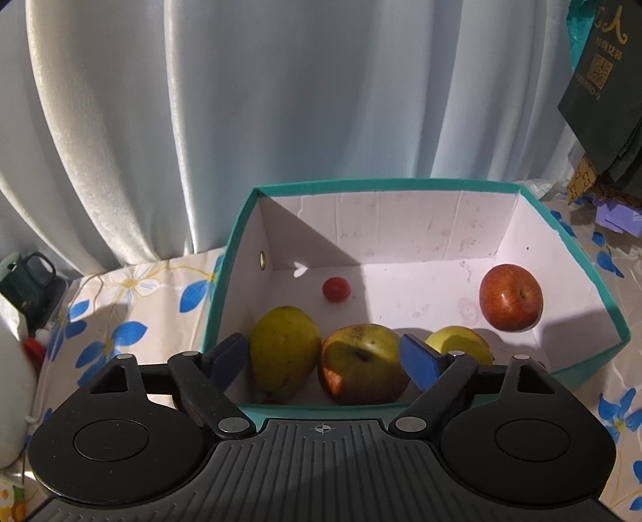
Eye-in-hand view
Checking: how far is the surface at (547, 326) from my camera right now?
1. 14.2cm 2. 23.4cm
2

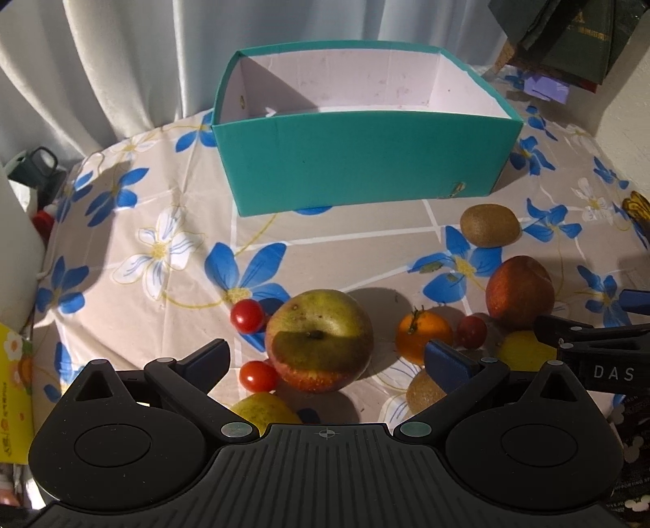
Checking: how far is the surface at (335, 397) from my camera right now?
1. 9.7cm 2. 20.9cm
2

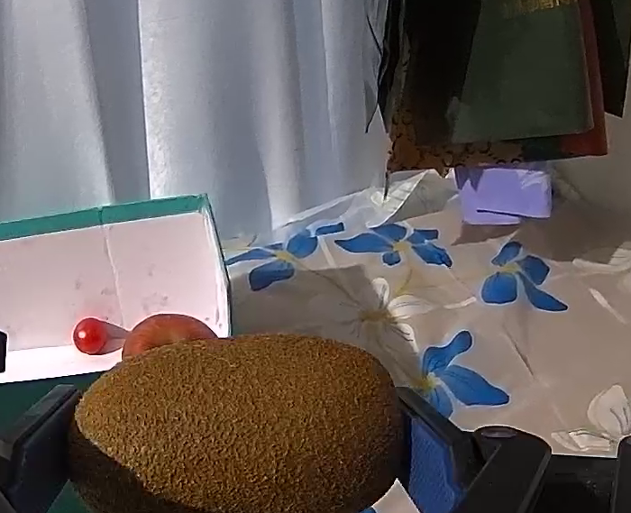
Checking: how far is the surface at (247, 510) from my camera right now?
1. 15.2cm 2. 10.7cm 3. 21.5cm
2

